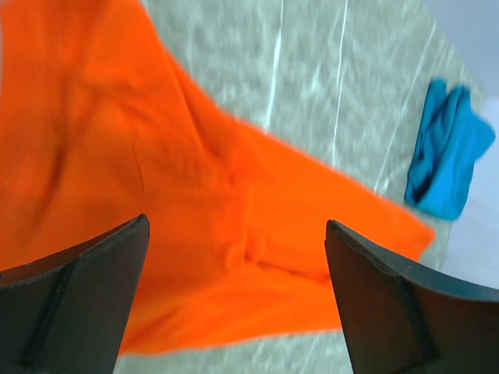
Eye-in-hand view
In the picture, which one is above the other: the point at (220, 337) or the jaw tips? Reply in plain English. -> The jaw tips appear above the point at (220, 337) in the picture.
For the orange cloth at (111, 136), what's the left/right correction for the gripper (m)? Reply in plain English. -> In the left-right direction, the orange cloth at (111, 136) is displaced from the claw by 0.083 metres left.
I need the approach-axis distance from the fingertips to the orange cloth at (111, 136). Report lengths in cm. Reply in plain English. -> Along where the gripper points, the separation between its tips and the orange cloth at (111, 136) is 6.9 centimetres.
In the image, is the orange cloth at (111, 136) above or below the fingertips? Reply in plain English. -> The orange cloth at (111, 136) appears above the fingertips in the image.
